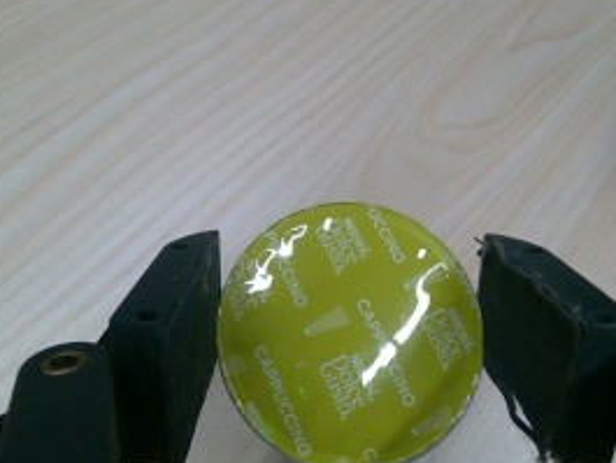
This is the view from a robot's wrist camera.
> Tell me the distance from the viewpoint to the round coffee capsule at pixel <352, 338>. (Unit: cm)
9.2 centimetres
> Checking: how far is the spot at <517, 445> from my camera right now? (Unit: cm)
15.1 centimetres
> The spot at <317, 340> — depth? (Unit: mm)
92 millimetres
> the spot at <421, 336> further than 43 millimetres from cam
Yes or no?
yes
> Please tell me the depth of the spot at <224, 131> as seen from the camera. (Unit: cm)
20.6 centimetres
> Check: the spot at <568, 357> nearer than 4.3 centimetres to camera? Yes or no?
no
